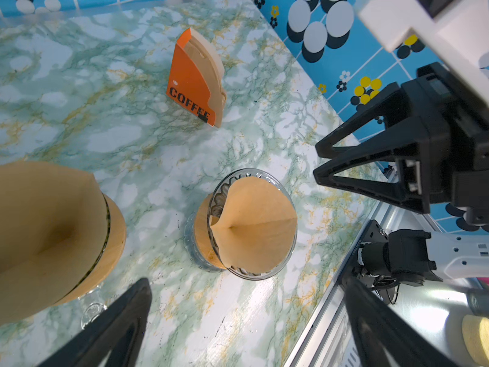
Input: What would you say the width of the orange filter box is?
Output: About 91 millimetres.
Input: How distant is the brown paper coffee filter at (25, 222) from the orange filter box at (194, 88)?
Output: About 289 millimetres.
